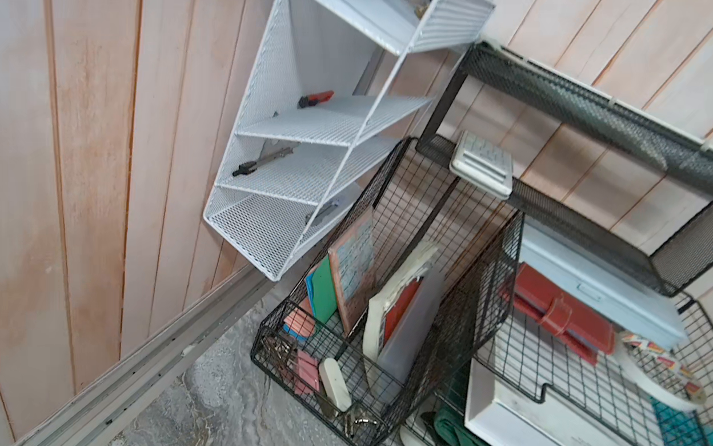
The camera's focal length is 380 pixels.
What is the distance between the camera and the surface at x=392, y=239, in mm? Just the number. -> 733
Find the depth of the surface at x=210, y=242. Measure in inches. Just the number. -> 20.2
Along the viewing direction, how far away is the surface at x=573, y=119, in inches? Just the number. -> 19.2
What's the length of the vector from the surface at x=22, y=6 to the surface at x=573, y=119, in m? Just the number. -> 0.508
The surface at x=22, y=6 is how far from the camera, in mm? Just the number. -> 187
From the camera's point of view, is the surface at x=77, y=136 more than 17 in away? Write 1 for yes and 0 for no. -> 0
